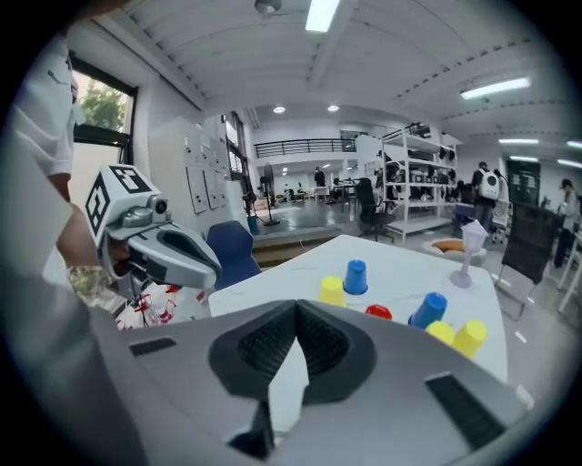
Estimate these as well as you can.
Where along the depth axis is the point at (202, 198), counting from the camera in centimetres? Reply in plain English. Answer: The distance from the camera to the point at (202, 198) is 119cm.
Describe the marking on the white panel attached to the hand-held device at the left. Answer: Black-and-white square fiducial marker pattern
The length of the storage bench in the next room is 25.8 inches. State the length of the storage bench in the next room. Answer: The storage bench in the next room is 25.8 inches long.
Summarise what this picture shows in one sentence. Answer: A wide-angle view over a gripper shows a white table with colourful cups on it in a large, bright workspace with shelves, chairs and people in the background.
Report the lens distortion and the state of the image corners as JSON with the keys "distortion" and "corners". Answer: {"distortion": "fisheye", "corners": "dark"}
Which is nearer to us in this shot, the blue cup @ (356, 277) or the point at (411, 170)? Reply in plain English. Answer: From the camera's viewpoint, the closer of the blue cup @ (356, 277) and the point at (411, 170) is the blue cup @ (356, 277).
